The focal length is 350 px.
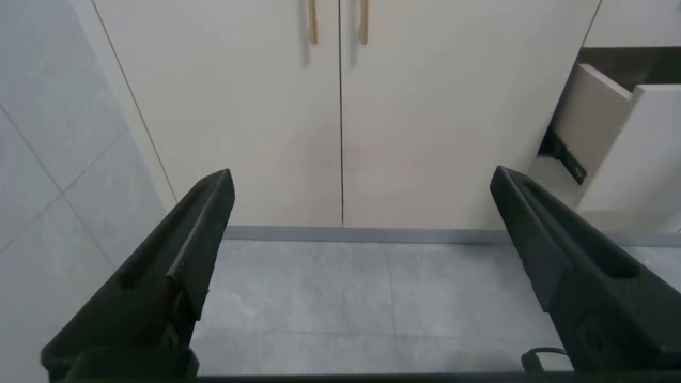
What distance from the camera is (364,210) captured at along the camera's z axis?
86.6 cm

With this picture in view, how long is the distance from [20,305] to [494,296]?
933mm

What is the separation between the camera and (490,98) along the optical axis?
2.163ft

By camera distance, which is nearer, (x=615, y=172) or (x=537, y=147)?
(x=615, y=172)

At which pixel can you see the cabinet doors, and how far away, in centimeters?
(426, 106), 67.5 centimeters

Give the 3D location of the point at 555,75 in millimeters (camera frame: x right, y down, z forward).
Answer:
(387, -209, 624)

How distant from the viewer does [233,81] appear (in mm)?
656

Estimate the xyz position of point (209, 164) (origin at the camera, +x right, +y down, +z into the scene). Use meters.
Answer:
(-0.296, -0.061, 0.780)

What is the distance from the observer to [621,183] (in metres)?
0.587

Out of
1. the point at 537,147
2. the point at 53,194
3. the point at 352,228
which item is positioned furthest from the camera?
the point at 352,228

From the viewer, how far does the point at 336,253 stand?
98.7 centimetres

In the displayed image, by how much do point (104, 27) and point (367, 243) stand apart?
2.541 ft

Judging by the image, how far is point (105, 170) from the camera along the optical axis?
2.162ft

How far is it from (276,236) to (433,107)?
580 mm

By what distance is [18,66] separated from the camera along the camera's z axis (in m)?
0.486

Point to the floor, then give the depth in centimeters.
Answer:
[351,299], 87.5 centimeters

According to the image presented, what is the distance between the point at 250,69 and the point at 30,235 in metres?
0.436

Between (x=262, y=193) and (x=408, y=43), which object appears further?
(x=262, y=193)

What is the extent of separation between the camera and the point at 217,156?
2.519ft
